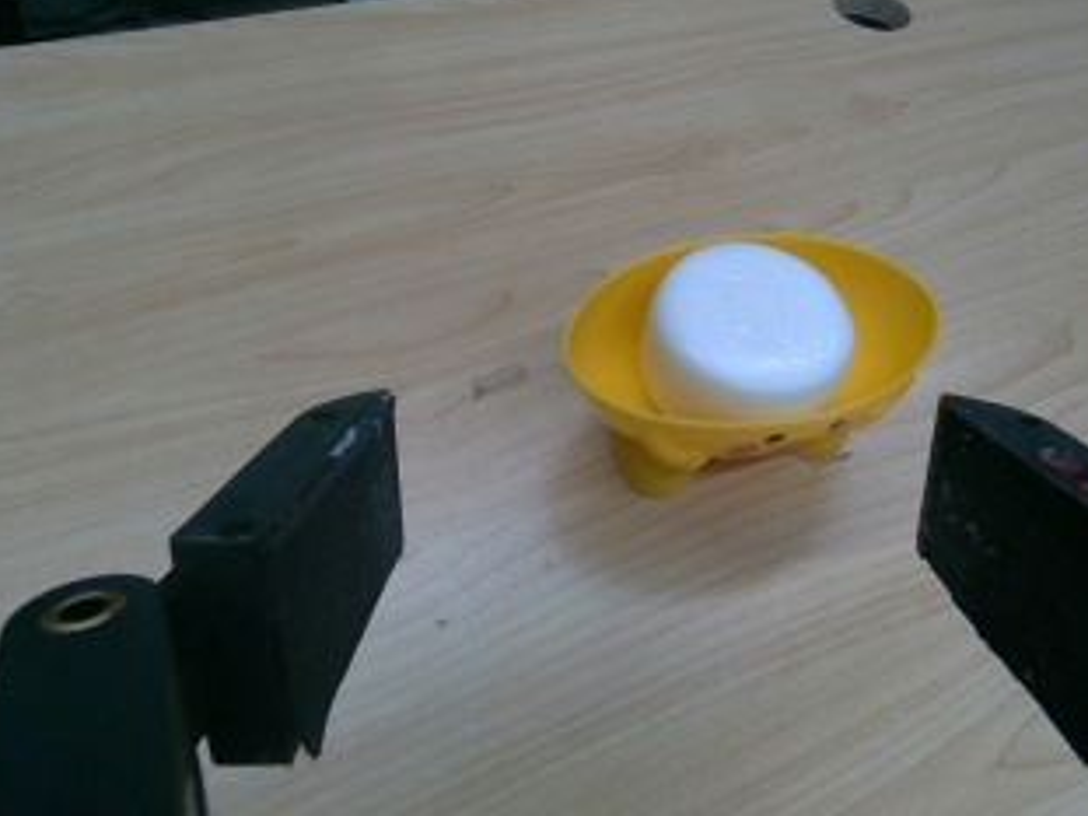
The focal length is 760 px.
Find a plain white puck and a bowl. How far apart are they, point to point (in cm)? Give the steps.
Plain white puck: at (750, 327), depth ≈ 23.0 cm
Bowl: at (893, 306), depth ≈ 26.0 cm
Offset in the image plane ≈ 5.7 cm
Depth offset = 26.0 - 23.0 = 3.0 cm
Distance = √(offset in the image plane² + depth offset²) = √(5.7² + 3.0²) = 6.4 cm
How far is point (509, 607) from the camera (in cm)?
23.9
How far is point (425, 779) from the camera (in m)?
0.210
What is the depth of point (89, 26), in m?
1.484
